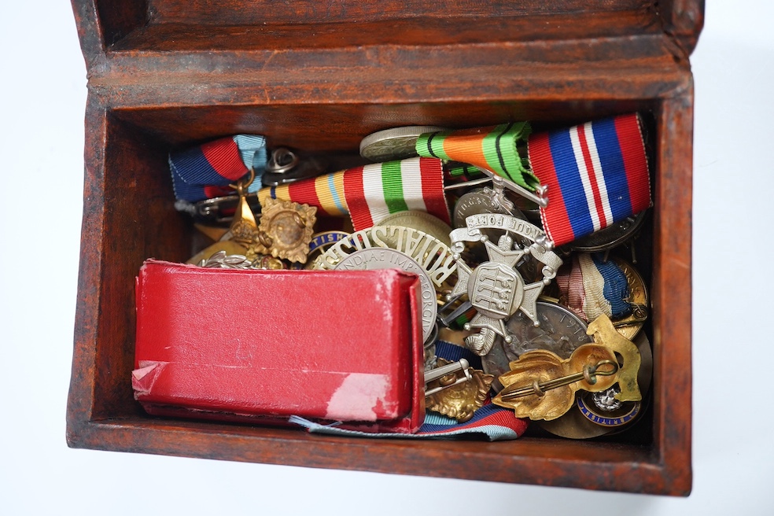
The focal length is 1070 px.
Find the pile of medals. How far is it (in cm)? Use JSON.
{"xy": [471, 289], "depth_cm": 31.7}
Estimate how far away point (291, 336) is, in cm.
30.4
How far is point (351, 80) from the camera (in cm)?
30.1
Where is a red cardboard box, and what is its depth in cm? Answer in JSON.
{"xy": [278, 345], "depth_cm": 30.5}
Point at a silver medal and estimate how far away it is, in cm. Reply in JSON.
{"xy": [499, 276], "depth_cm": 31.3}
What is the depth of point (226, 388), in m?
0.308
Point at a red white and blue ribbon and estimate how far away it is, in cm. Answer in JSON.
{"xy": [440, 423], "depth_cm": 31.9}
